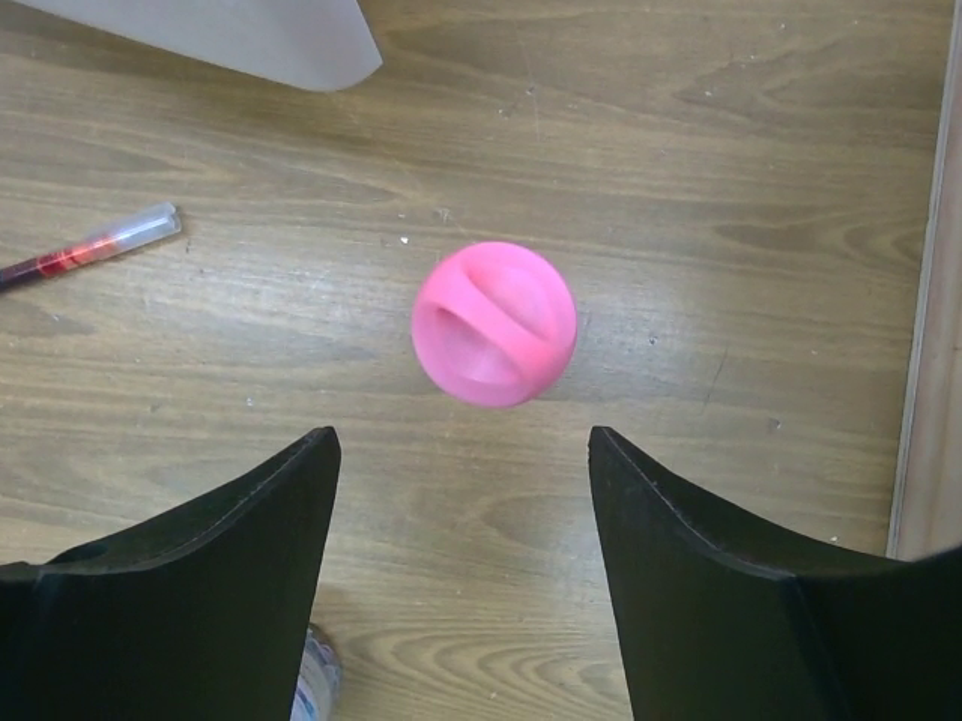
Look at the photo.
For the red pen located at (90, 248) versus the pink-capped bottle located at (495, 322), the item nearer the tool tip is the pink-capped bottle.
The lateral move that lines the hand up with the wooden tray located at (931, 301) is 20.3 cm to the right.
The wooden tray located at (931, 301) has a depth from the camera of 25.7 cm.
